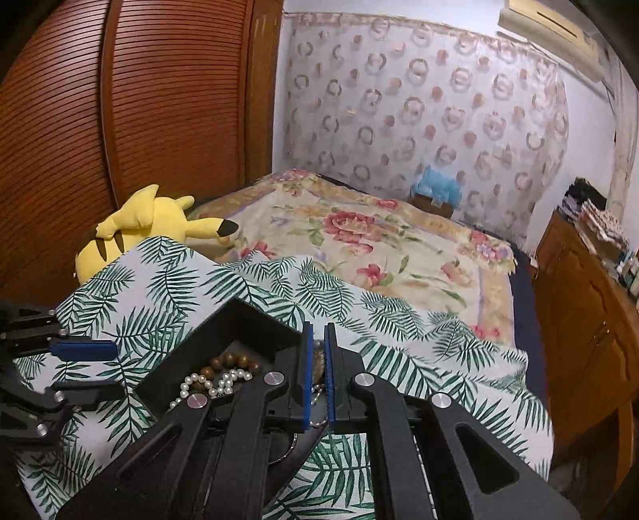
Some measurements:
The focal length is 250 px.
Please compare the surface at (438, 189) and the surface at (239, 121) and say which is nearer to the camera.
the surface at (239, 121)
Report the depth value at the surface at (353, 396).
74 mm
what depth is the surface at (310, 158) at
2035 mm
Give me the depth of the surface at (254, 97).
1048 mm
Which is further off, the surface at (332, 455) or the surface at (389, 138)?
the surface at (389, 138)
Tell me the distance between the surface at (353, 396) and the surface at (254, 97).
1414 mm
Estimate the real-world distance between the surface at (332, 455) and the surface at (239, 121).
1339 mm
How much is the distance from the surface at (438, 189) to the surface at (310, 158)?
1121 mm
